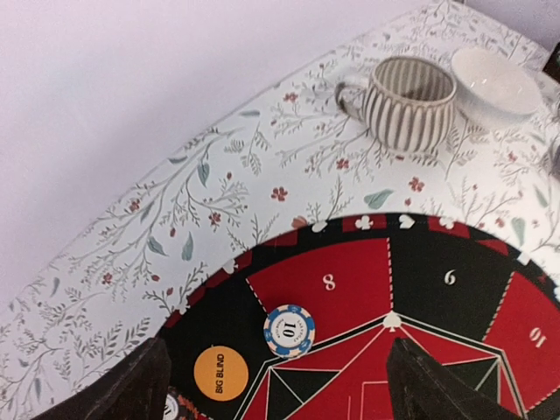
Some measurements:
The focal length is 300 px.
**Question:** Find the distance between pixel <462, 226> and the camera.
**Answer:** 249 millimeters

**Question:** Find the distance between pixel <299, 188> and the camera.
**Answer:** 302 millimeters

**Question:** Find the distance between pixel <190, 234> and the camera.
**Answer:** 297 millimeters

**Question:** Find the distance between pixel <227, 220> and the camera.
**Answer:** 298 millimeters

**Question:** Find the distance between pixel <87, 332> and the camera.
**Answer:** 260 millimeters

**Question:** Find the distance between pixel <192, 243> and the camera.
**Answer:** 292 millimeters

